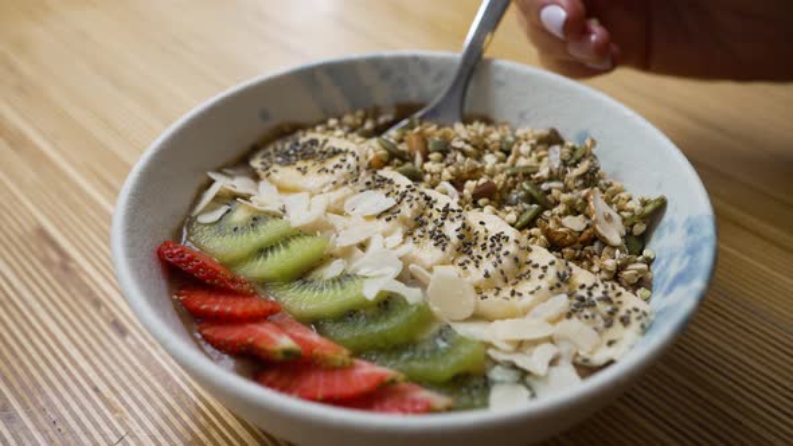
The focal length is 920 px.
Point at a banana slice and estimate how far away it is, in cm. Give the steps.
Position in the image: (309, 163)
Opposite edges: (250, 164), (360, 161)
Span in the image = √((360 - 250)² + (164 - 161)²) = 110 px
Real span ≈ 3.8 cm
Depth = focal length · real span / span in the image = 920 · 3.8 / 110 = 31.8 cm
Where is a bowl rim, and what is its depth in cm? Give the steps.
Position in the image: (390, 421)
Opposite edges: (121, 281), (702, 297)
Span in the image = √((702 - 121)² + (297 - 281)²) = 581 px
Real span ≈ 13.5 cm
Depth = focal length · real span / span in the image = 920 · 13.5 / 581 = 21.4 cm
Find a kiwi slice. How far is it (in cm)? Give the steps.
Position in the image: (434, 356)
Opposite edges: (363, 358), (484, 353)
Span in the image = √((484 - 363)² + (358 - 353)²) = 121 px
Real span ≈ 3.2 cm
Depth = focal length · real span / span in the image = 920 · 3.2 / 121 = 24.3 cm
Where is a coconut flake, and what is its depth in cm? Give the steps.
Position in the image: (520, 329)
Opposite edges: (488, 329), (553, 329)
Span in the image = 553 - 488 = 65 px
Real span ≈ 1.7 cm
Depth = focal length · real span / span in the image = 920 · 1.7 / 65 = 24.1 cm
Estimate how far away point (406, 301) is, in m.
0.252
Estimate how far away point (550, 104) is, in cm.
32.6
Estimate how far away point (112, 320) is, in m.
0.296
